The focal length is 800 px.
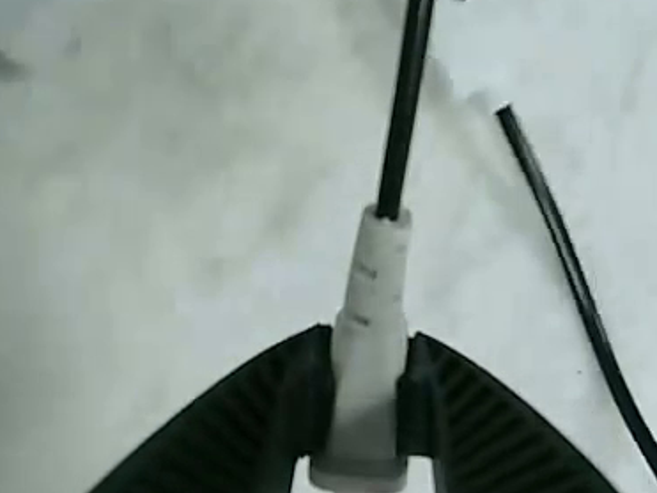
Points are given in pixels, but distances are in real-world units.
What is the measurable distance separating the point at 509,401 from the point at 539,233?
0.12 metres

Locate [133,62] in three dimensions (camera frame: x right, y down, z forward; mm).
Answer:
(-53, -50, 223)

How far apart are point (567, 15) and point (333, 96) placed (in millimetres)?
73

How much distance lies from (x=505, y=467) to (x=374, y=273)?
0.04 metres

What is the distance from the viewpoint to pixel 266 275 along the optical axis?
0.733 feet

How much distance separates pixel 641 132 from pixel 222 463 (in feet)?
0.58

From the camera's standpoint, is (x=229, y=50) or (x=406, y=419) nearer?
(x=406, y=419)

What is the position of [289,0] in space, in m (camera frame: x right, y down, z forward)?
(-0.011, -0.069, 0.226)

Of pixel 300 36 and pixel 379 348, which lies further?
pixel 300 36

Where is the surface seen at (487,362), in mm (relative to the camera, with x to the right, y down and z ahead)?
(45, 33, 226)

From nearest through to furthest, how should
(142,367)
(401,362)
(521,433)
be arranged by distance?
(521,433) → (401,362) → (142,367)

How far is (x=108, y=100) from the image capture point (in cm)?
22.3

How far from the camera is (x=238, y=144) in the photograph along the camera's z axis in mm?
224

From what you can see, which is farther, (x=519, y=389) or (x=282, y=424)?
(x=519, y=389)

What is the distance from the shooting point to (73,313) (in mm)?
221

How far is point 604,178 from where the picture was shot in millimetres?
229

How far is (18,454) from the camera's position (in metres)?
0.22

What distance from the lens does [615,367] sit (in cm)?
22.6

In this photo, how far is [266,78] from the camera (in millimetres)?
225

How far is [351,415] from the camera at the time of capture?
0.418 feet

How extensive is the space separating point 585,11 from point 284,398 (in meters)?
0.17

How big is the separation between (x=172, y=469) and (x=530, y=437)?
0.153 feet

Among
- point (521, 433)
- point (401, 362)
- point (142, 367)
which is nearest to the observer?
point (521, 433)
